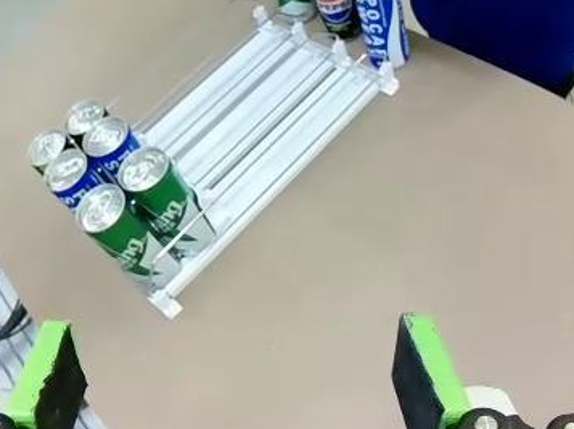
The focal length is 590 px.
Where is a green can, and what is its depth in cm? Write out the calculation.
Pixel: (105, 216)
Edges: (110, 254), (143, 221)
Size in the image = √((143 - 110)² + (254 - 221)²) = 47 px
Physical size ≈ 4.5 cm
Depth = focal length × physical size / size in the image = 590 × 4.5 / 47 = 56.5 cm
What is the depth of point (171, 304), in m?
0.594
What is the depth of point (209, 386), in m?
0.538
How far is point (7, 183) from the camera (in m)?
0.810
